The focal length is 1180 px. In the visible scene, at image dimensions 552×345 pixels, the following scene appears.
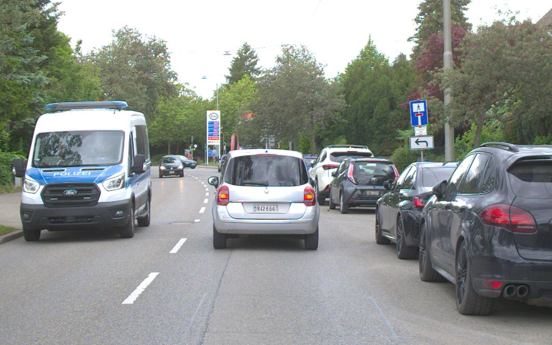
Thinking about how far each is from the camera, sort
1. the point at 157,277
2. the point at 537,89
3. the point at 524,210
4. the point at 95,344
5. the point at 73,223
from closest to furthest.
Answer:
the point at 95,344 → the point at 524,210 → the point at 157,277 → the point at 73,223 → the point at 537,89

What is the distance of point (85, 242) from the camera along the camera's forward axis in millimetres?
20632

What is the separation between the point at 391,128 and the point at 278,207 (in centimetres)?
4826

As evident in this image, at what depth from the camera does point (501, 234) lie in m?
10.6

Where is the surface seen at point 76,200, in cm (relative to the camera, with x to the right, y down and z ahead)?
(-360, 49, 2130)

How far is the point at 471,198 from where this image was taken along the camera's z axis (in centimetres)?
1205

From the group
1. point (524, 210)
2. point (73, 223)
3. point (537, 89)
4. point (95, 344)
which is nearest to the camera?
point (95, 344)

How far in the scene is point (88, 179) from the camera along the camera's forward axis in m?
21.4

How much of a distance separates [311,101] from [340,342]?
56.8m

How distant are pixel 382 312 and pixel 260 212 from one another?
20.1 ft

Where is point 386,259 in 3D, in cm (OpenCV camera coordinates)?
(161, 126, 1706)

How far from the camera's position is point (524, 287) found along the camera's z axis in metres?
10.3

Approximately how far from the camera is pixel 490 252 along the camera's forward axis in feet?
34.4

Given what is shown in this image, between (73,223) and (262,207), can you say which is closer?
(262,207)

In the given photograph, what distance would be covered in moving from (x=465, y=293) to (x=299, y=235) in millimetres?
6503

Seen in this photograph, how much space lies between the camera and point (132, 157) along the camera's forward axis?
917 inches

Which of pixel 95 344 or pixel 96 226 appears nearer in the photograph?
pixel 95 344

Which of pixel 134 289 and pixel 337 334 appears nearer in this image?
pixel 337 334

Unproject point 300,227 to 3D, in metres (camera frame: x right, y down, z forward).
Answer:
(0.37, 0.80, 17.40)

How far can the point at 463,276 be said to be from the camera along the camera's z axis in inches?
469

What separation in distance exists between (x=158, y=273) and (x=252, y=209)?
286 centimetres

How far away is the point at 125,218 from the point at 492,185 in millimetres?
11160

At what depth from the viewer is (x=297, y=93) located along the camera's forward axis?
66718 millimetres
